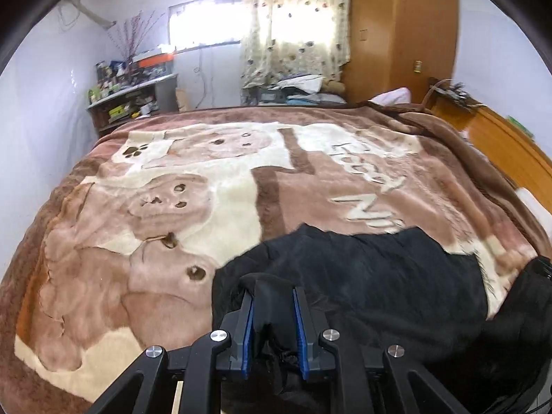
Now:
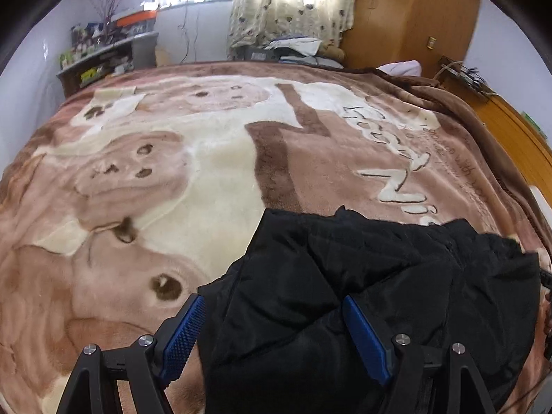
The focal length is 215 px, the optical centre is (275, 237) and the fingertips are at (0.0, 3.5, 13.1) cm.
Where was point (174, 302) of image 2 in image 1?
[201, 280]
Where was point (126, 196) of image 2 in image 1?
[170, 219]
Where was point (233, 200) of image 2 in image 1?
[240, 223]
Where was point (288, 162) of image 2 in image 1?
[279, 196]
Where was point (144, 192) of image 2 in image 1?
[182, 217]
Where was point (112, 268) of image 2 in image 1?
[160, 263]
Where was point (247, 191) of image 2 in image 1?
[250, 217]
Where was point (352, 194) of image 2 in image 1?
[325, 215]
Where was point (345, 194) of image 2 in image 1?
[318, 216]
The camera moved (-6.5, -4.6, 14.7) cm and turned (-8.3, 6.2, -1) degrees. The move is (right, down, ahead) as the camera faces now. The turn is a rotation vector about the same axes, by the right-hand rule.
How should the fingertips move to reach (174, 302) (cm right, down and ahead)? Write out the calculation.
In image 1: (201, 280)
Lens distortion: large, but it has little effect on this depth
Without the rotation = (201, 280) rotated by (8.3, -6.2, 1) degrees = (175, 248)
Disparity in y = 248 - 302 = -54 px
Pixels from centre = 248 - 237 = 11 px
Depth = (focal length * move down - pixels from centre * move ahead) / disparity = (215 * (-4.6) - 11 * 14.7) / (-54) = (-989 - 161.7) / (-54) = -1150.7 / (-54) = 21.3 cm
Right of the camera: about -11.2 cm
Down from the camera: about 7.2 cm
Offset = (right, down, depth) - fingertips = (-11.2, 7.2, 21.3) - (0.0, 3.5, 13.1) = (-11.2, 3.7, 8.2) cm
Between the fingers? no
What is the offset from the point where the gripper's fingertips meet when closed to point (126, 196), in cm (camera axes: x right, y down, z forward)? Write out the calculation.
In image 1: (170, 219)
Lens distortion: too large to triangulate
Estimated depth: about 25.6 cm
Right of the camera: about -21.8 cm
Down from the camera: about -6.0 cm
Offset = (right, down, depth) - fingertips = (-21.8, -6.0, 25.6) - (0.0, 3.5, 13.1) = (-21.8, -9.5, 12.5) cm
Between the fingers? no
